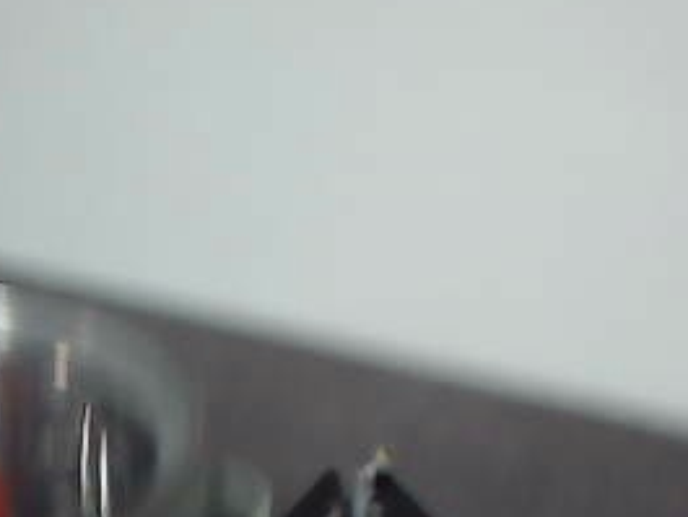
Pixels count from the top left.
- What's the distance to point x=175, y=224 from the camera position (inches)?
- That's 36.6 inches.
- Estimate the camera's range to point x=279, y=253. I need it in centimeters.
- It's about 90.6 centimeters away.
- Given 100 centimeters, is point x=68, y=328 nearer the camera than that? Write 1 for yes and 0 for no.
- 1
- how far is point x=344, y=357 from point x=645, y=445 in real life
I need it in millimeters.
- Estimated: 231 millimeters.
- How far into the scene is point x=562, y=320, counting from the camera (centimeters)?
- 83.8 centimeters from the camera.
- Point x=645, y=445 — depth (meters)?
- 0.786 meters from the camera.
